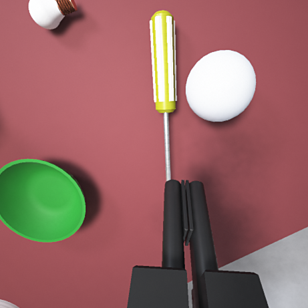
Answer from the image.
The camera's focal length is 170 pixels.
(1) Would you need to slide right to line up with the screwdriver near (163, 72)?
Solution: Nope.
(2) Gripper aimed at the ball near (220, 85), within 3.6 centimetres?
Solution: Nope.
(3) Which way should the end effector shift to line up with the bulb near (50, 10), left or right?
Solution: Left.
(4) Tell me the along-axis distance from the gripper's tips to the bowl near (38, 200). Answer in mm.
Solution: About 43 millimetres.
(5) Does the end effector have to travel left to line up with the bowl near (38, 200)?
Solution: Yep.
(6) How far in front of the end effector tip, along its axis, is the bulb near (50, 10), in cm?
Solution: About 11 centimetres.
